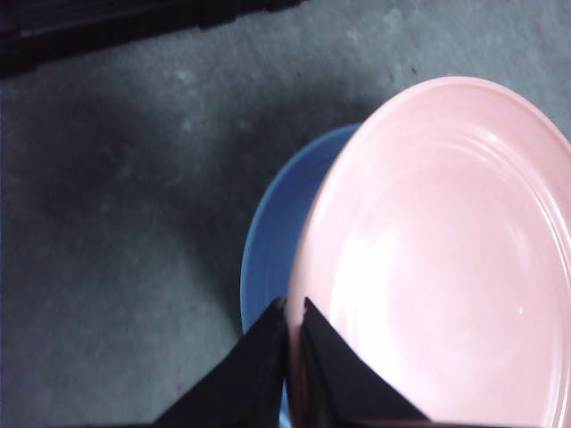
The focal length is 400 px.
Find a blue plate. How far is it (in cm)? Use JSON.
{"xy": [277, 226], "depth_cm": 22.0}
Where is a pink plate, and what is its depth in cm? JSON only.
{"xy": [434, 247], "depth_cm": 18.7}
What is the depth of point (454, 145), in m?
0.200
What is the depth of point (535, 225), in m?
0.226
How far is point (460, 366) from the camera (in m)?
0.188
